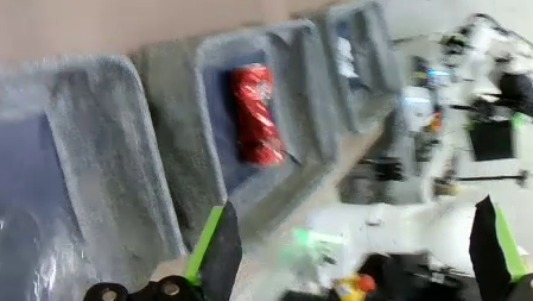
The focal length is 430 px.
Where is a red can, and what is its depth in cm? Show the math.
Location: (260, 140)
Edges: (248, 66), (264, 166)
Apparent size = sqrt((264 - 248)^2 + (166 - 66)^2) = 101 px
Real size: about 12.4 cm
Distance from the camera = focal length * real size / apparent size = 430 * 12.4 / 101 = 52.8 cm
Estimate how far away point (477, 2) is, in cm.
331.6
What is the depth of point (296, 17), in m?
0.72
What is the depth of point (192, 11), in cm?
47.8
